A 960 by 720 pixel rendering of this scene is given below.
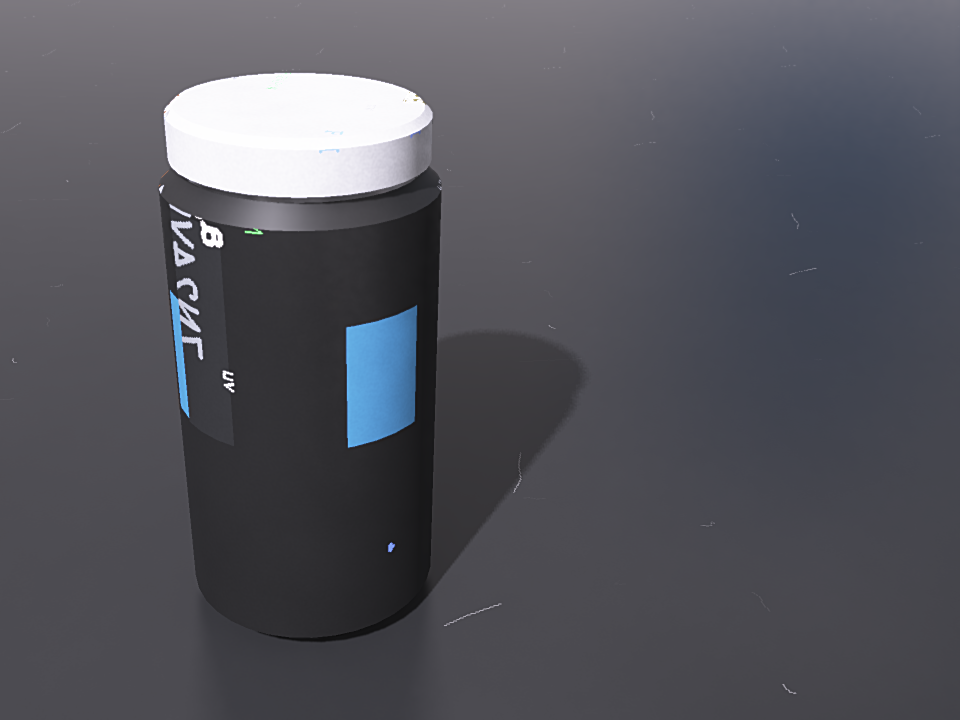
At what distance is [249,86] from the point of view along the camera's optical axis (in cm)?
27.9

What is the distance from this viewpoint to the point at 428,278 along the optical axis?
27.6 centimetres

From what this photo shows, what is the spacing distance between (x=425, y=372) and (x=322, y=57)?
28.94 inches

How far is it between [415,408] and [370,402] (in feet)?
0.058

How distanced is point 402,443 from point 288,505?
33mm

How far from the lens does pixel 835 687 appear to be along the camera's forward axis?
0.991 feet

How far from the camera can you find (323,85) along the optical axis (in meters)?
0.284

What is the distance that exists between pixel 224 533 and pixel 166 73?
2.231 ft

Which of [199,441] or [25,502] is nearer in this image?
[199,441]

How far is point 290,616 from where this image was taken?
0.298m

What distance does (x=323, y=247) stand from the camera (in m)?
0.249

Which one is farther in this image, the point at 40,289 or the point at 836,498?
the point at 40,289

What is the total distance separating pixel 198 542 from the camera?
1.004ft

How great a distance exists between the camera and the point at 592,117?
32.38 inches

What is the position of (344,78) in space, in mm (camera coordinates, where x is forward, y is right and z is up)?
(291, -36, 75)

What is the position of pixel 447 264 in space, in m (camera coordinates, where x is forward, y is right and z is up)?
(0.557, -0.017, 0.049)

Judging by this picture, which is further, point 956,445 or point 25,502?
point 956,445

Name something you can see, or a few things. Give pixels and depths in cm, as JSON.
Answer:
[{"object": "jar", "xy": [304, 344], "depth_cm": 25.9}]
